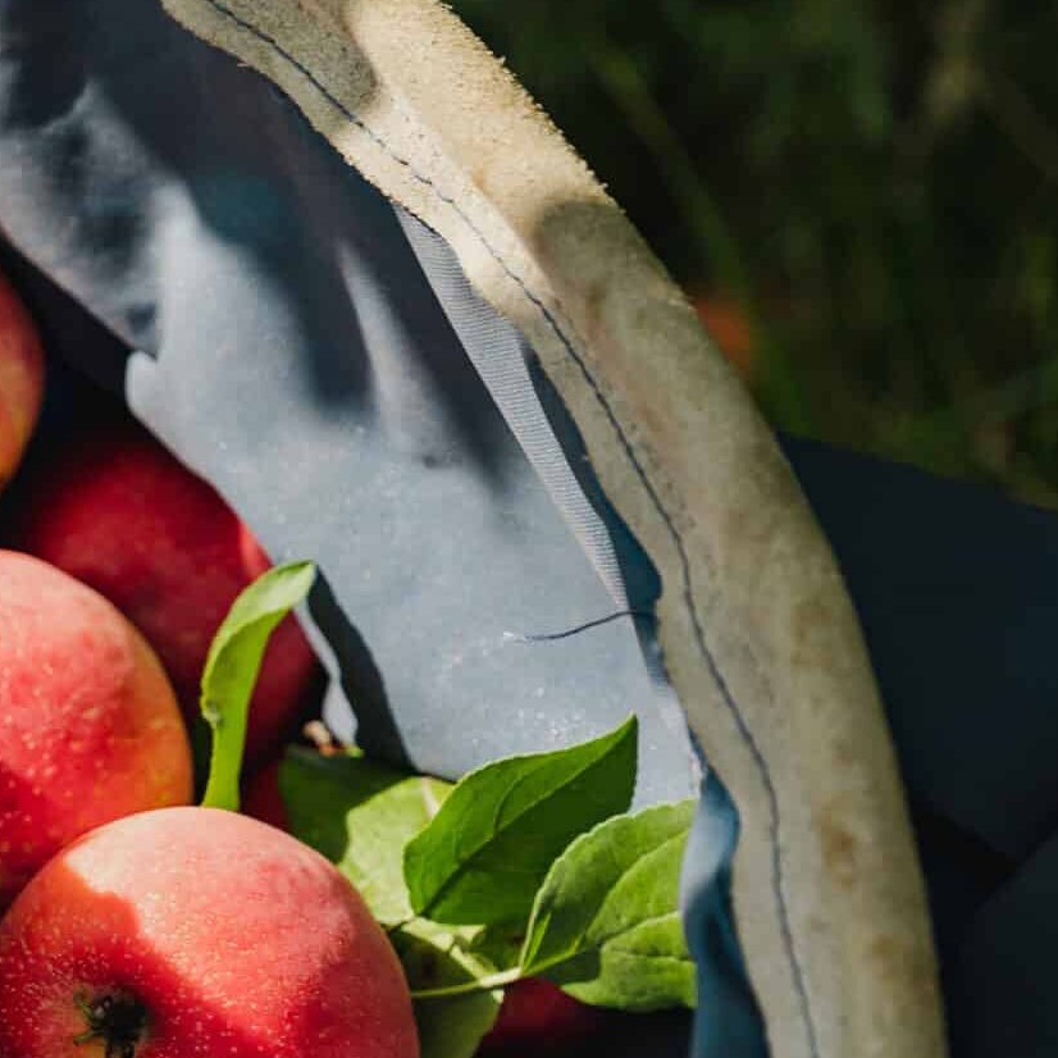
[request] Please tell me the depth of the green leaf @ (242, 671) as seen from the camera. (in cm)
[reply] 51.7 cm
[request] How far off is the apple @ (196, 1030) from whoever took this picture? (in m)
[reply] 0.482 m
